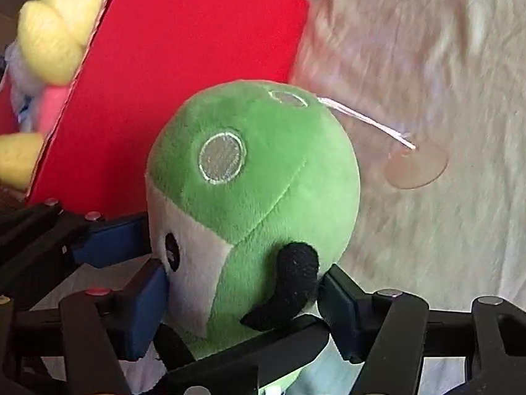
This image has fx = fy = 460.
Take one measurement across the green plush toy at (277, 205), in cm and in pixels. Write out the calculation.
Actual span ~ 5.9 cm
Edges: (150, 234), (359, 188)
Span in pixels = sqrt((359 - 150)**2 + (234 - 188)**2) = 214 px
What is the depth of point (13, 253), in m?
0.16
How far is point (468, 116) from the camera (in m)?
0.19
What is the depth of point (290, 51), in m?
0.30
